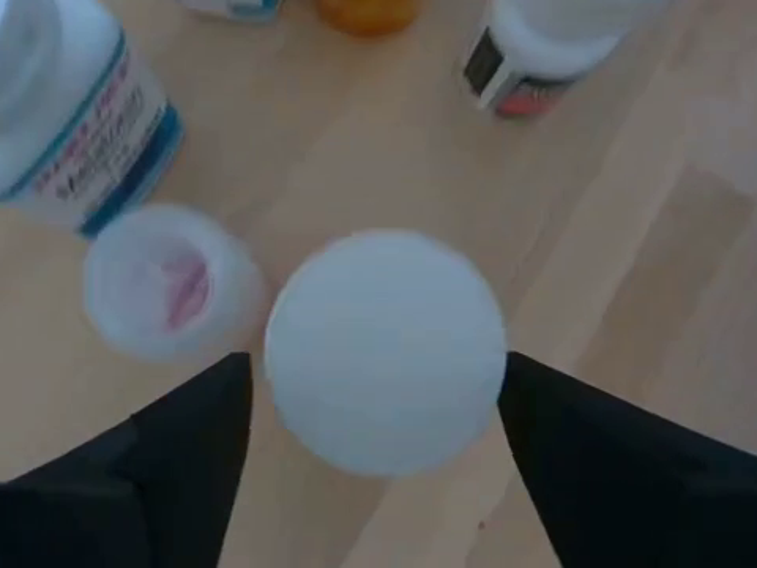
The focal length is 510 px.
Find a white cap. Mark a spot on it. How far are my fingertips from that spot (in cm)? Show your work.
Where the fingertips would meet: pixel (376, 378), depth ≈ 11.0 cm
White cap: pixel (384, 351), depth ≈ 8.9 cm
Forward = object depth − fingertip depth = 8.9 − 11.0 = -2.1 cm
Right of the fingertips ≈ -0.1 cm
Down from the fingertips ≈ -0.8 cm
Total distance = √(forward² + right² + down²) = √((-2.1)² + (-0.1)² + (-0.8)²) = 2.2 cm
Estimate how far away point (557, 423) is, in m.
0.08
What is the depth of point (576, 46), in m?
0.12
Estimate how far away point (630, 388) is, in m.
0.30
